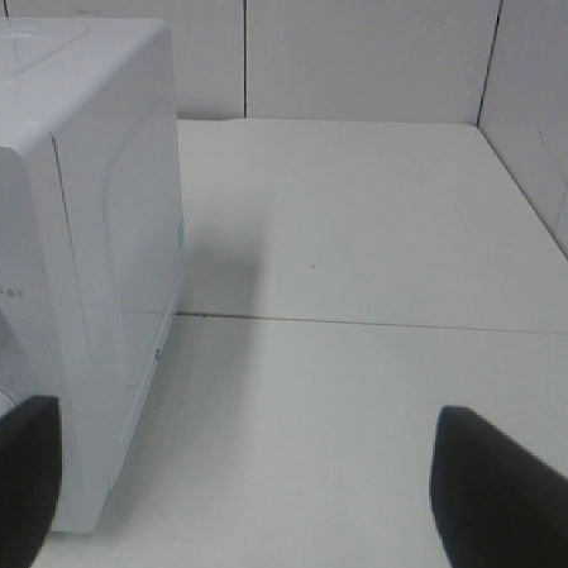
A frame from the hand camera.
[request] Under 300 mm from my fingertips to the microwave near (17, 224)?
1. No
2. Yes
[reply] 2. Yes
